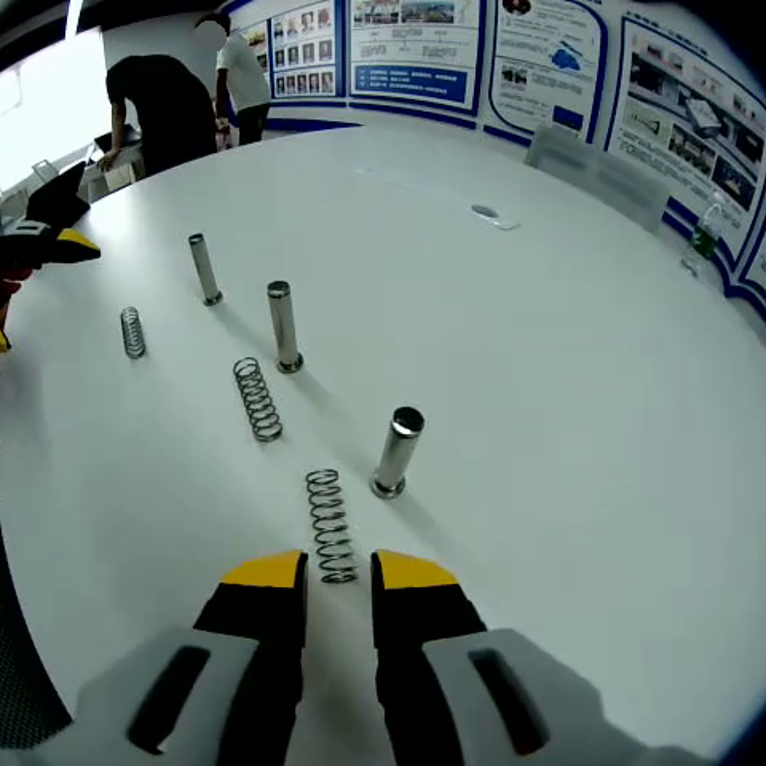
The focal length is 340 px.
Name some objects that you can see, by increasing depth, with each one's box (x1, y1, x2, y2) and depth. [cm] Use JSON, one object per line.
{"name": "silver metal pin", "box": [370, 407, 424, 499], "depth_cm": 10.9}
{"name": "metal spring", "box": [305, 469, 357, 584], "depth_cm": 13.7}
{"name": "silver metal pin", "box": [267, 281, 303, 373], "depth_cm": 15.9}
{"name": "metal spring", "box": [233, 357, 282, 442], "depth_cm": 18.1}
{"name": "silver metal pin", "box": [188, 233, 223, 306], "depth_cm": 20.3}
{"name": "metal spring", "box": [120, 306, 145, 359], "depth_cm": 23.1}
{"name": "white plastic chair", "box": [525, 126, 595, 193], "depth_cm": 60.1}

